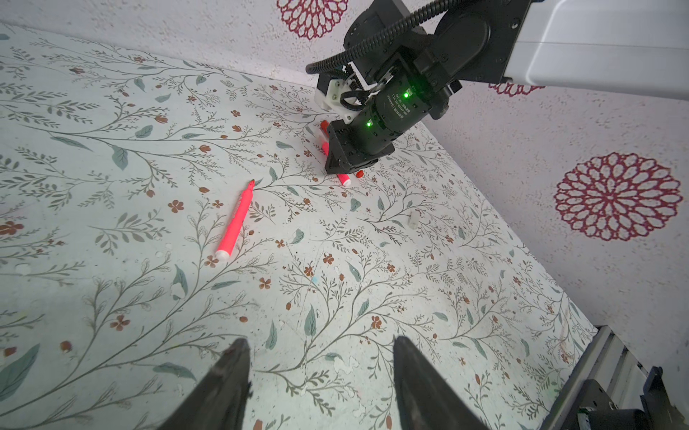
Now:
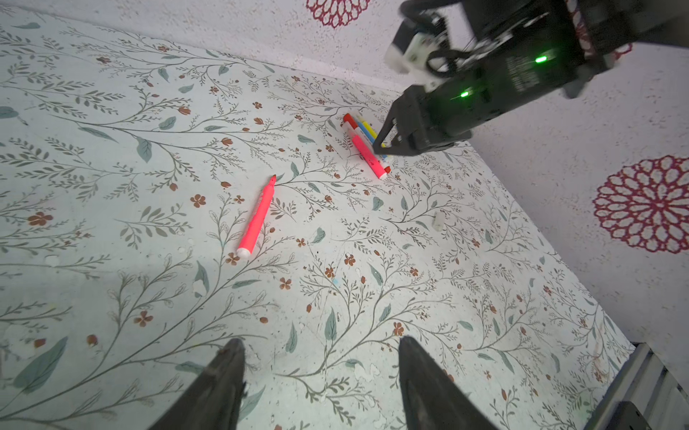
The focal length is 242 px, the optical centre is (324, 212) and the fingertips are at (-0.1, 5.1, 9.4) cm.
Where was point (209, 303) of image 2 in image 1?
[188, 305]
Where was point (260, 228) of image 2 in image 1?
[239, 231]
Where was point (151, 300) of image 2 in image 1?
[128, 305]
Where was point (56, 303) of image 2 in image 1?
[27, 311]
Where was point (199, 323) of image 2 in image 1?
[178, 325]
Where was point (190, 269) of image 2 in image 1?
[168, 273]
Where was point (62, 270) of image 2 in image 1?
[34, 278]
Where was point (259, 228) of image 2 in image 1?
[238, 231]
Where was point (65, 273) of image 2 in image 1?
[37, 281]
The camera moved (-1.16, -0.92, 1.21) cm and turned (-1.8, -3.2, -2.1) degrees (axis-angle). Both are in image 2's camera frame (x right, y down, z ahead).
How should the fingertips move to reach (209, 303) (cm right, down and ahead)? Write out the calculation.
Same point in image 1: (188, 305)
Lens distortion: small
With the camera's turn undone = (188, 305) rotated by (1.8, 3.2, 2.1) degrees = (204, 289)
Shift in y = 289 − 303 = -14 px
Pixels from centre = 289 − 212 = 77 px
Depth = (focal length × move down − pixels from centre × move ahead) ÷ shift = (242 × (-0.92) − 77 × 1.21) ÷ (-14) = (-222.64 − 93.17) ÷ (-14) = -315.81 ÷ (-14) = 22.6 cm
Right of the camera ≈ -10.7 cm
Down from the camera ≈ 8.0 cm
Offset = (right, down, depth) − fingertips = (-10.7, 8.0, 22.6) − (-0.1, 5.1, 9.4) = (-10.6, 2.9, 13.2) cm
Between the fingers? no
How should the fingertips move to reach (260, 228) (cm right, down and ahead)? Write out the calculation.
Same point in image 1: (239, 231)
Lens distortion: small
With the camera's turn undone = (239, 231) rotated by (1.8, 3.2, 2.1) degrees = (254, 220)
Shift in y = 220 − 228 = -8 px, too small to triangulate
Estimated depth ≈ 28.1 cm
Right of the camera = (x − centre x) × depth ÷ focal length = (260 − 324) × 28.1 ÷ 242 = -7.4 cm
Down from the camera = (y − centre y) × depth ÷ focal length = (228 − 212) × 28.1 ÷ 242 = 1.9 cm
Offset = (right, down, depth) − fingertips = (-7.4, 1.9, 28.1) − (-0.1, 5.1, 9.4) = (-7.3, -3.2, 18.7) cm
Between the fingers? no
